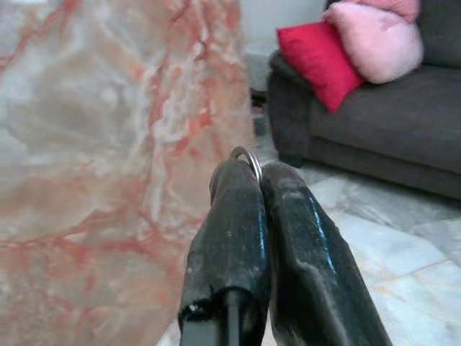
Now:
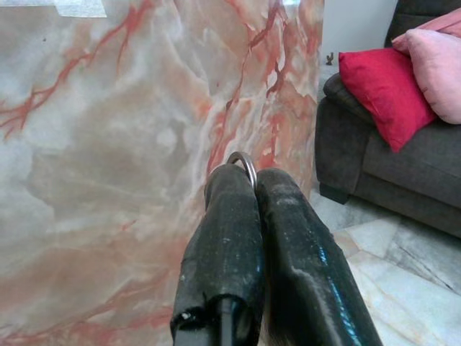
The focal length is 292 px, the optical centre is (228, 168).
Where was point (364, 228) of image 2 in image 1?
[318, 186]
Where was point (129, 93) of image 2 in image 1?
[73, 60]
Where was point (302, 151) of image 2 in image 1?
[239, 111]
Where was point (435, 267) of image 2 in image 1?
[377, 209]
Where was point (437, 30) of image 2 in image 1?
[357, 3]
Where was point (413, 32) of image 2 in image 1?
[336, 6]
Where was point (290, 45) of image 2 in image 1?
[210, 20]
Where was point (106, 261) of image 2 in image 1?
[73, 191]
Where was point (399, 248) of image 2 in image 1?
[347, 198]
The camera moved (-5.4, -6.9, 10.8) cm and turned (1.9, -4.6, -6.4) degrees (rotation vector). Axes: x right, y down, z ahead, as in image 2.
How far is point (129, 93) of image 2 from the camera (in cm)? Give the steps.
Same point in image 1: (73, 60)
Lens distortion: small
Without the rotation = (73, 60) rotated by (-1.9, 4.6, 6.4) degrees = (115, 60)
Disparity in y = 60 - 93 = -33 px
Pixels from centre = 60 - 168 = -108 px
Depth = (focal length × move down - pixels from centre × move ahead) / disparity = (292 × (-6.9) - (-108) × 10.8) / (-33) = (-2014.8 - (-1166.4)) / (-33) = -848.4 / (-33) = 25.7 cm
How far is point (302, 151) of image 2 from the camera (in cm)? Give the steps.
Same point in image 1: (239, 111)
Lens distortion: small
Without the rotation = (239, 111) rotated by (-1.9, 4.6, 6.4) degrees = (268, 123)
Disparity in x = 268 - 302 = -34 px
Pixels from centre = 268 - 228 = 40 px
Depth = (focal length × move right - pixels from centre × move ahead) / disparity = (292 × (-5.4) - 40 × 10.8) / (-34) = (-1576.8 - 432) / (-34) = -2008.8 / (-34) = 59.1 cm
